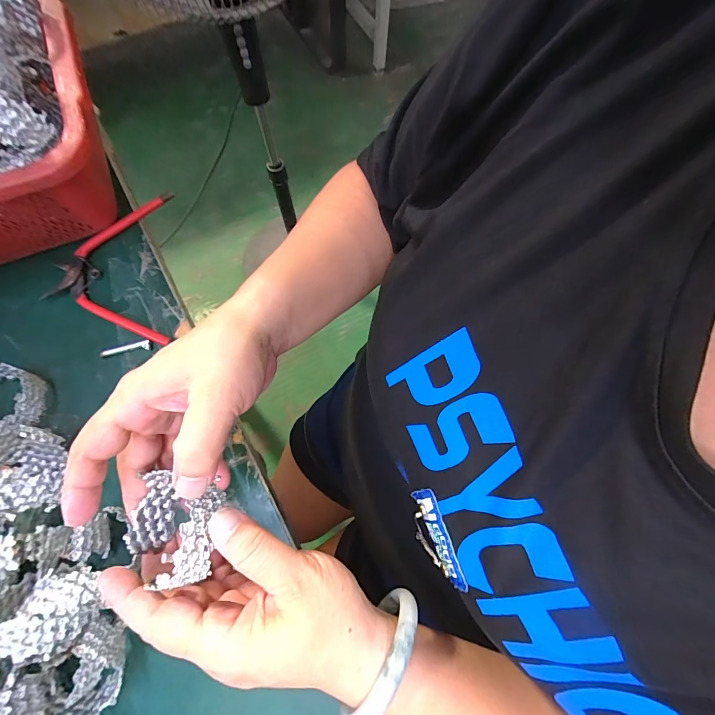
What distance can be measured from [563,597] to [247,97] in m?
0.798

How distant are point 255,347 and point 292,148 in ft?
4.499

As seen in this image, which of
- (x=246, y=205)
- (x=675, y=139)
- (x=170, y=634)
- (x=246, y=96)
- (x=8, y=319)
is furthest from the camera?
(x=246, y=205)

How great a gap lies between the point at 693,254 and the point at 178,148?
1655mm

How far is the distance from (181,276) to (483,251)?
1133 mm

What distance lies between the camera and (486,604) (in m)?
0.178

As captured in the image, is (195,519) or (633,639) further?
(195,519)

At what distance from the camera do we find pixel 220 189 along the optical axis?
1197 mm

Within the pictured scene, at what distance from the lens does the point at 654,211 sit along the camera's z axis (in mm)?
127

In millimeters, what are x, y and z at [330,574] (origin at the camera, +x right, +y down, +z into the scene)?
(-14, 111, 182)

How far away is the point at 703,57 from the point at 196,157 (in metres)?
1.614

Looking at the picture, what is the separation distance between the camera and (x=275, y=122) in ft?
4.065

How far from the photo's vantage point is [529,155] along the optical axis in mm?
152

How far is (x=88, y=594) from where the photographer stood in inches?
8.61

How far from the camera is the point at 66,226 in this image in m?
0.324

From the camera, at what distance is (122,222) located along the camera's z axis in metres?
0.347

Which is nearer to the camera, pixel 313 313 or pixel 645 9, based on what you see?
pixel 645 9

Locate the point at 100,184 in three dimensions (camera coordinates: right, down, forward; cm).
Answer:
(-23.9, -16.1, 33.3)

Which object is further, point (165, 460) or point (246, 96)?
point (246, 96)

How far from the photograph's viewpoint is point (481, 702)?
0.187m

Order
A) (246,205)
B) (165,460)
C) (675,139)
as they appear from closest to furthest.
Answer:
(675,139) → (165,460) → (246,205)

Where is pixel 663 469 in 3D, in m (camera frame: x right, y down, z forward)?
(0.109, 0.040, 0.128)

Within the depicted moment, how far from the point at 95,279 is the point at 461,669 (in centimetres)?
41.4
